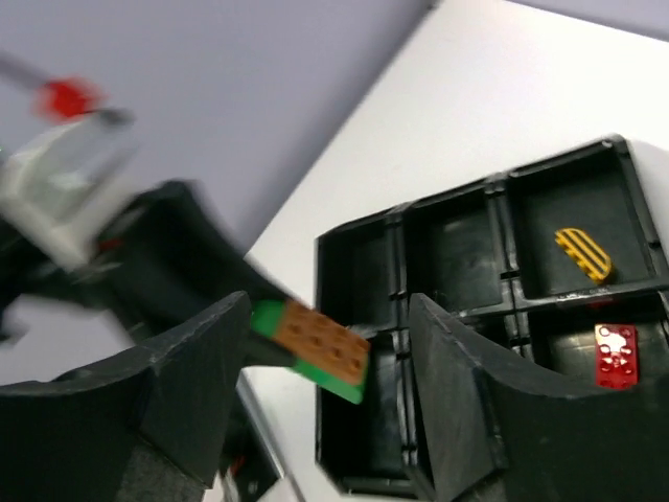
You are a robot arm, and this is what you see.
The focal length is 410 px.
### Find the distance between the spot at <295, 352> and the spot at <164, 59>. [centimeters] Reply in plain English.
The distance of the spot at <295, 352> from the spot at <164, 59> is about 47.9 cm.

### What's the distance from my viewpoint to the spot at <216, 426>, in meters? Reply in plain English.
The camera sees the spot at <216, 426> at a depth of 0.110 m.

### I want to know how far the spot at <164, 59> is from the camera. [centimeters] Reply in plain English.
The distance from the camera to the spot at <164, 59> is 54.4 cm.

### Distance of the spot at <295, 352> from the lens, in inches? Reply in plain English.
Along the camera's viewing axis, the spot at <295, 352> is 9.9 in out.

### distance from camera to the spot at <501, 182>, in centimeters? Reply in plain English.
Relative to the camera, the spot at <501, 182> sits at a depth of 42.7 cm.

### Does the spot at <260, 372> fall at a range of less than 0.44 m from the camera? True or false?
False.

